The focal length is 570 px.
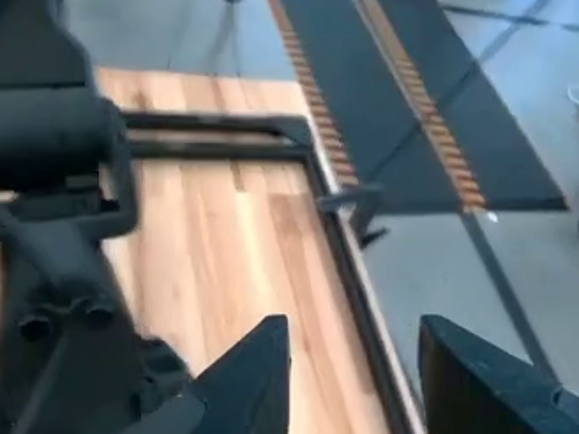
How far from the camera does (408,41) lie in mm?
2932

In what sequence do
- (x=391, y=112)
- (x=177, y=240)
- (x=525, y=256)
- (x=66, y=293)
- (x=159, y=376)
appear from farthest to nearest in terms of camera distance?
1. (x=391, y=112)
2. (x=525, y=256)
3. (x=177, y=240)
4. (x=159, y=376)
5. (x=66, y=293)

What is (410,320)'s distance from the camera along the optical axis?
5.936ft

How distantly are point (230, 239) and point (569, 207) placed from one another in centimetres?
210.4

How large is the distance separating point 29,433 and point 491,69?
10.152 ft

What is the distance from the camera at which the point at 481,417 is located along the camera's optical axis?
7.8 cm

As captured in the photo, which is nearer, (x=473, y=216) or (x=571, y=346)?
(x=571, y=346)

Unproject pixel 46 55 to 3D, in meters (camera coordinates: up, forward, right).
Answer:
(0.081, 0.295, -0.122)

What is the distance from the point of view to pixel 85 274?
0.824 ft

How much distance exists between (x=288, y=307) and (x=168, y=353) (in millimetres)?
281

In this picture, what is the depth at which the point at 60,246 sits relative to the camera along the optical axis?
0.259 meters

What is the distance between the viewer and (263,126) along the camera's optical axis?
2.814 ft

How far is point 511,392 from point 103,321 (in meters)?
0.208

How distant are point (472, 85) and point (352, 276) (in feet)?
7.773

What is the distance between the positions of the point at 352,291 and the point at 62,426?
49.0 centimetres

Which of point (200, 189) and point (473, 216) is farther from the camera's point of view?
point (473, 216)

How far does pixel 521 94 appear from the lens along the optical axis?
2.909 m

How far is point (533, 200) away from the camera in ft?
7.777

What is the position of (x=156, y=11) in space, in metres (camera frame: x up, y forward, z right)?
(0.866, 2.487, -0.561)

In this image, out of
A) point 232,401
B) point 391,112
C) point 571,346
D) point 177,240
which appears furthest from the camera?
point 391,112

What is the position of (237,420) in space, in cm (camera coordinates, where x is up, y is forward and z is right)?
(-2.3, 6.5, -0.6)

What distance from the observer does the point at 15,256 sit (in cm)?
26.6
